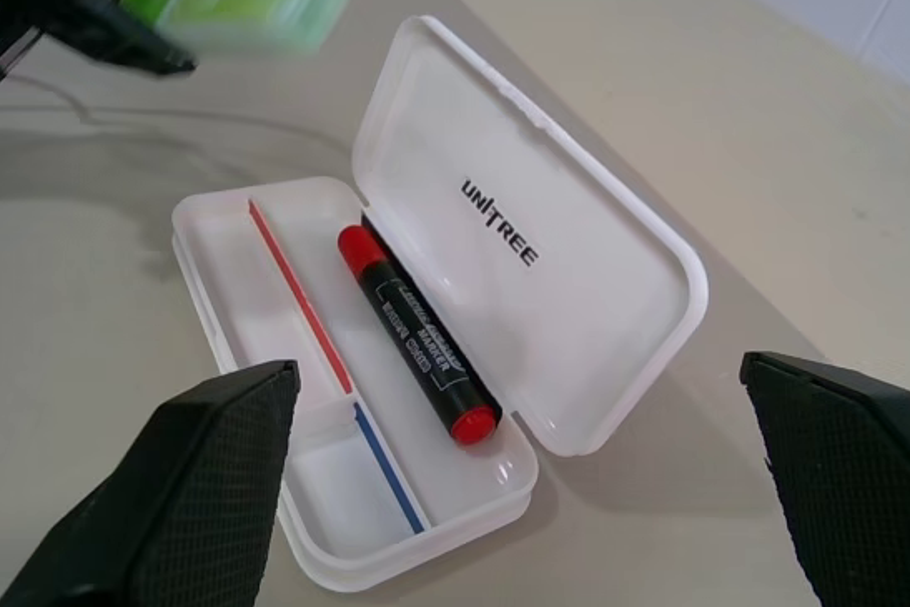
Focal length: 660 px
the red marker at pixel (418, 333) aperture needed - 19 millimeters.
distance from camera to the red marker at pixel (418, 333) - 270 millimeters.
